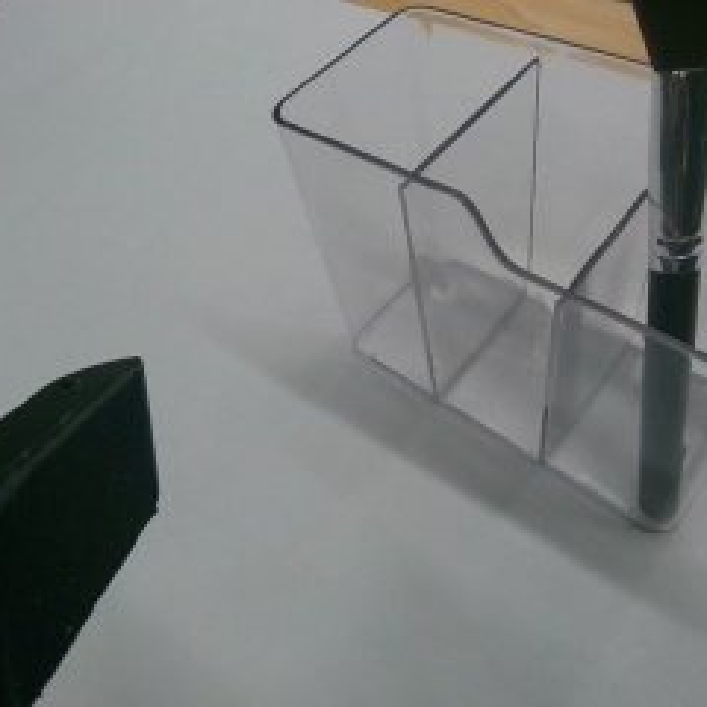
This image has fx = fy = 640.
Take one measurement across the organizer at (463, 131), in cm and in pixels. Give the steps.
True size ≈ 11.6 cm
Opposite edges: (431, 400), (634, 61)
Size in pixels = √((634 - 431)² + (400 - 61)²) = 395 px
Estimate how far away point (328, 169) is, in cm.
15.6
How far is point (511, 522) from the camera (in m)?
0.195
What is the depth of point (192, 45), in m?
0.389
